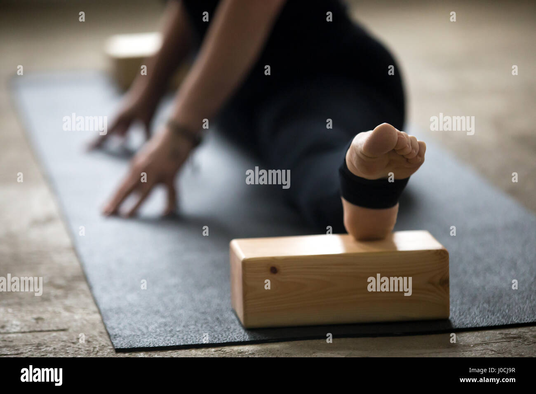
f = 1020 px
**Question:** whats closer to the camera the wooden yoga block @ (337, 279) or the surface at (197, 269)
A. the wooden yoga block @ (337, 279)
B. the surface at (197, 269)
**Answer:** A. the wooden yoga block @ (337, 279)

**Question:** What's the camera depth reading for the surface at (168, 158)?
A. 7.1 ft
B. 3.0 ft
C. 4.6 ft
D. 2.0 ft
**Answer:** C. 4.6 ft

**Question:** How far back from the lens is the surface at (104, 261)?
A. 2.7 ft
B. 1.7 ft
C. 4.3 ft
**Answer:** C. 4.3 ft

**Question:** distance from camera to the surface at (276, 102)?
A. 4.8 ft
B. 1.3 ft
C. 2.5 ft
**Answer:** A. 4.8 ft

